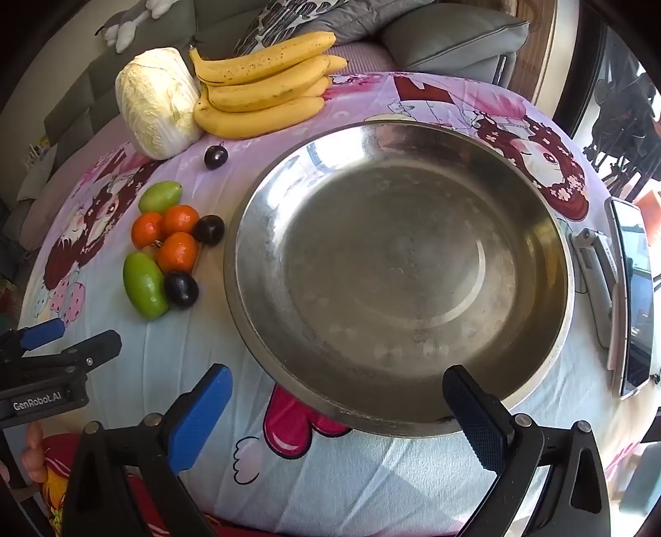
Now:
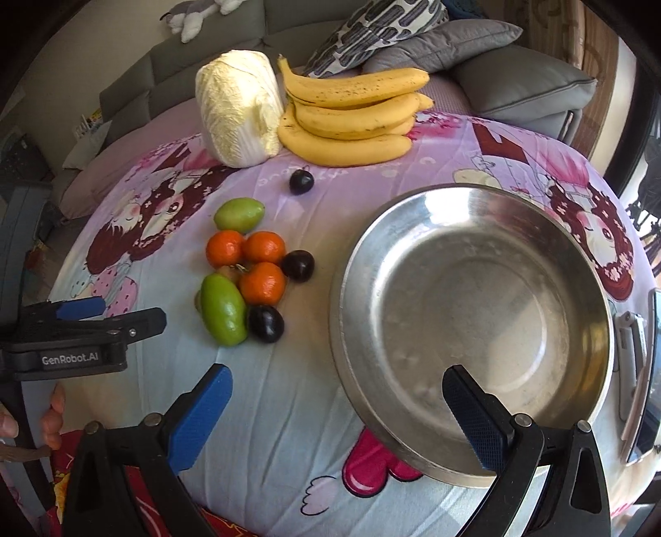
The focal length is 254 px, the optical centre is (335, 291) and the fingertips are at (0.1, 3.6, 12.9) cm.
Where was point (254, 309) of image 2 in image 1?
[167, 277]
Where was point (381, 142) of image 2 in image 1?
[292, 105]
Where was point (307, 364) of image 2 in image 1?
[218, 323]
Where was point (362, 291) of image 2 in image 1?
[262, 241]
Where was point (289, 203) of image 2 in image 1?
[205, 178]
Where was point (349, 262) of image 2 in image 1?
[243, 215]
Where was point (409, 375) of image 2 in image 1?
[320, 317]
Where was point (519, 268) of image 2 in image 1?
[443, 195]
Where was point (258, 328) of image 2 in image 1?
[174, 295]
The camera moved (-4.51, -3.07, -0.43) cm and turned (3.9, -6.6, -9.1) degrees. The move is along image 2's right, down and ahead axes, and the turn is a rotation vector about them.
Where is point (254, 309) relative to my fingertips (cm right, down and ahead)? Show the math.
Same point in image 1: (167, 277)
Lens distortion: too large to triangulate
Estimated depth ≈ 18.0 cm
Right of the camera ≈ -6.0 cm
Down from the camera ≈ 1.3 cm
Offset = (right, down, depth) − fingertips = (-6.0, 1.3, 18.0) − (0.1, 3.6, 12.9) = (-6.1, -2.3, 5.1) cm
If I closed now, would that point be between the fingertips? no
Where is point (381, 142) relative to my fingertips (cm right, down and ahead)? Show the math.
Same point in image 1: (292, 105)
Lens distortion: too large to triangulate
Estimated depth ≈ 26.6 cm
Right of the camera ≈ 5.6 cm
Down from the camera ≈ -18.1 cm
Offset = (right, down, depth) − fingertips = (5.6, -18.1, 26.6) − (0.1, 3.6, 12.9) = (5.5, -21.7, 13.7) cm
If I closed now, would that point be between the fingertips? no
